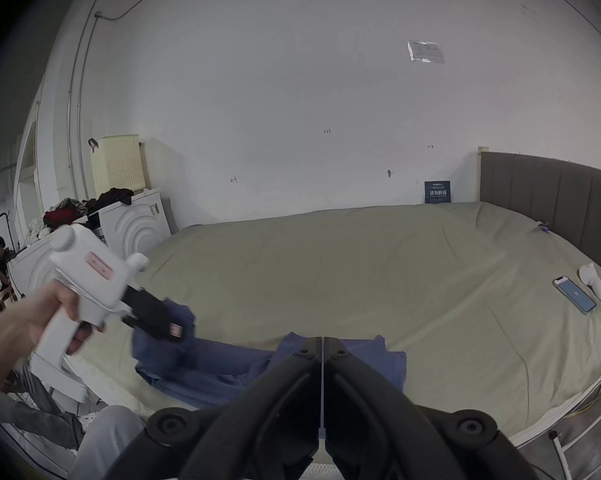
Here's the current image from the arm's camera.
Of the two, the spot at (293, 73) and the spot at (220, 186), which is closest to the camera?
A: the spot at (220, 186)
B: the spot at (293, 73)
B
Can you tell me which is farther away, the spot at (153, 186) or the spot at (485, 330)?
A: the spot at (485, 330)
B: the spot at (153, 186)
B
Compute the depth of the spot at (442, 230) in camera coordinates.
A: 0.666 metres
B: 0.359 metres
A
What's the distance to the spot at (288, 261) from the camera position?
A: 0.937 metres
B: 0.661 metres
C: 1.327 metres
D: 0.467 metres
B
